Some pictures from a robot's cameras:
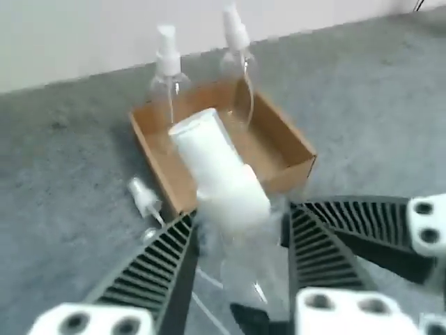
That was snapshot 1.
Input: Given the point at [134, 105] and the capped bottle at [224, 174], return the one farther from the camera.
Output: Looks like the point at [134, 105].
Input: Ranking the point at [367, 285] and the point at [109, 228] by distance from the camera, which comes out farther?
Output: The point at [109, 228] sits farther back.
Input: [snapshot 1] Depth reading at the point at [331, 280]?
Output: 0.084m from the camera.
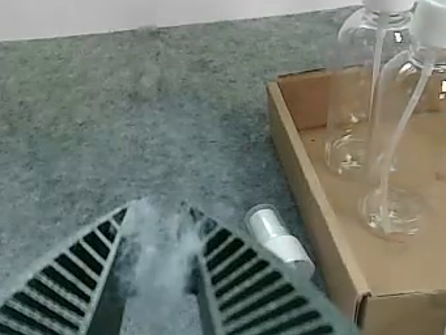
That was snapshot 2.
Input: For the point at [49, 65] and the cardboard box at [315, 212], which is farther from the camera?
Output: Probably the point at [49, 65].
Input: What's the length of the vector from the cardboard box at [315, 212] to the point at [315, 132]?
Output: Around 0.095m, point to point.
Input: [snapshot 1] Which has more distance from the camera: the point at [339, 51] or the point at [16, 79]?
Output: The point at [339, 51] is further.
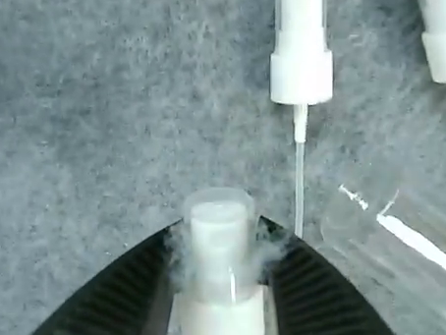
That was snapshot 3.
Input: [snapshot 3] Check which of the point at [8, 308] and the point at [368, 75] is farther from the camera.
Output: The point at [8, 308] is the more distant one.
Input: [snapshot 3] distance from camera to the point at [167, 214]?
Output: Close to 0.197m.
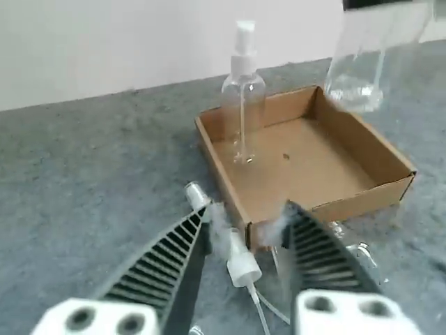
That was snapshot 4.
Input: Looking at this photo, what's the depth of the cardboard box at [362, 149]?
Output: 0.313m or so.
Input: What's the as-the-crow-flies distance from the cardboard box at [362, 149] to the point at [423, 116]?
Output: Somewhere around 0.146m.
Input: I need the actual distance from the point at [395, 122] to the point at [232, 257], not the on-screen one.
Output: approx 0.279m
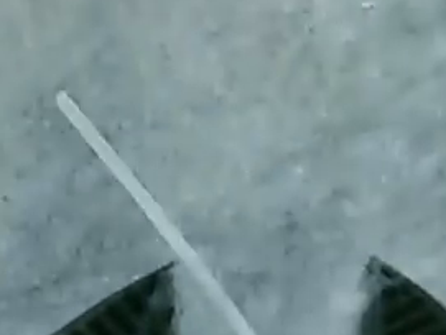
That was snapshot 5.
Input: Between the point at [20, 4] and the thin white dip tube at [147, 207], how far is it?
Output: Just about 0.075m.
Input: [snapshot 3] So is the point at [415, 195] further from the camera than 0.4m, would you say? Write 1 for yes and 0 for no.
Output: 0
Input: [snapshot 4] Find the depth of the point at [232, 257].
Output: That's 0.244m.
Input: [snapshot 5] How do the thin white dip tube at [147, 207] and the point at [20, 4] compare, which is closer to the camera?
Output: Closer: the thin white dip tube at [147, 207]
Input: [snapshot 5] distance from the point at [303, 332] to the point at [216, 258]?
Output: About 0.025m, straight-line.
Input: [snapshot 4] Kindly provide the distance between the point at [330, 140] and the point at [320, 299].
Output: Somewhere around 0.302m.
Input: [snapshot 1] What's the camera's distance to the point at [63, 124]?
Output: Estimated at 0.379m.
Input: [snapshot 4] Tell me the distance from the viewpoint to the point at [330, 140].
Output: The point at [330, 140] sits about 0.357m away.
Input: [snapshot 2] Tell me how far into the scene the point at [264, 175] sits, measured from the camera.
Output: I'd estimate 0.342m.
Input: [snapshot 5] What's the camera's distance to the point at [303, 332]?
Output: It's roughly 0.151m from the lens.
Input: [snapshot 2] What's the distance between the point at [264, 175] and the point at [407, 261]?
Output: About 0.087m, straight-line.
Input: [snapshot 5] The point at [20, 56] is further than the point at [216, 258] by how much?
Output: Roughly 0.039m farther from the camera.
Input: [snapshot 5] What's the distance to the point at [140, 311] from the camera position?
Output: The point at [140, 311] sits about 0.120m away.
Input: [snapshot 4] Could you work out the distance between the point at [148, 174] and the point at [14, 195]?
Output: 0.137m
